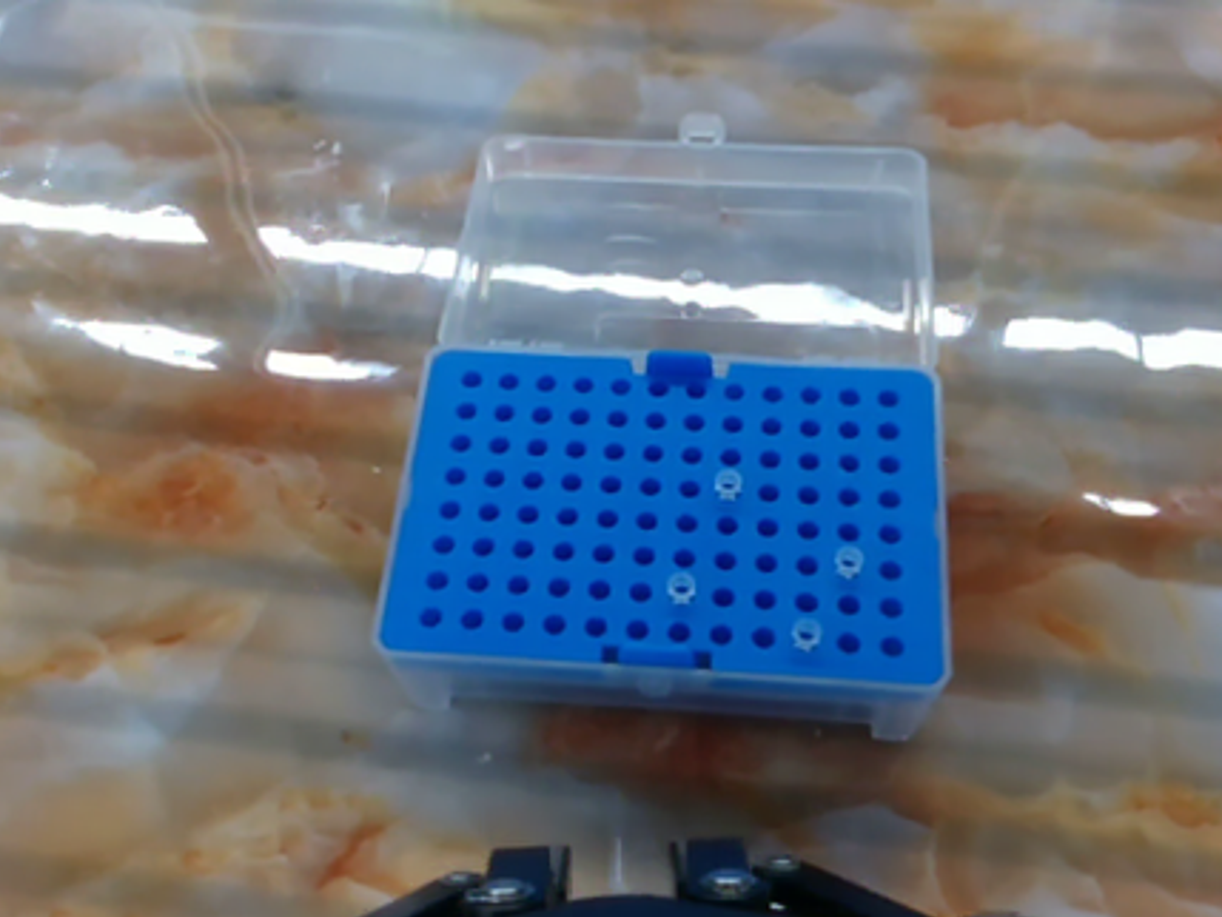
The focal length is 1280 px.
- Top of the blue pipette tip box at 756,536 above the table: 3.6 centimetres
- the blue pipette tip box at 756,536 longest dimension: 12.2 centimetres
